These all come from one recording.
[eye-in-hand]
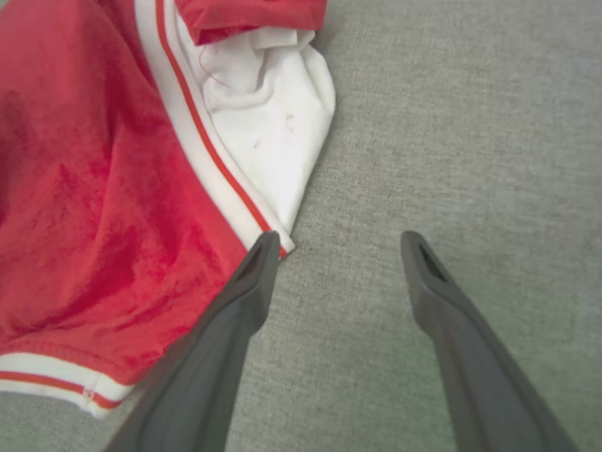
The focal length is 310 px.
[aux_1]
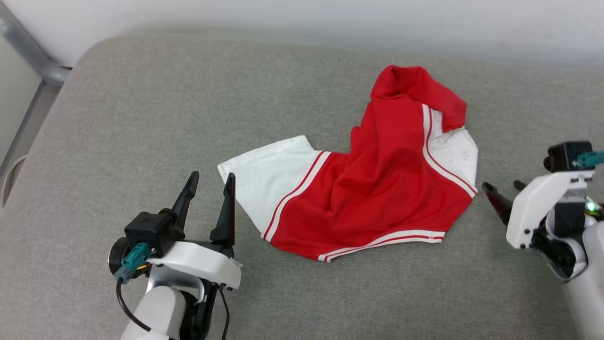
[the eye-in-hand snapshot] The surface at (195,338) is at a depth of 0.070 m.
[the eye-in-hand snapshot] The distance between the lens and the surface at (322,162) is 0.140 m.
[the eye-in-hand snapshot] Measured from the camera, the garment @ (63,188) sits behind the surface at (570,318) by 0.047 m.
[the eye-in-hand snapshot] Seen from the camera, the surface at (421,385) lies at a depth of 0.105 m.
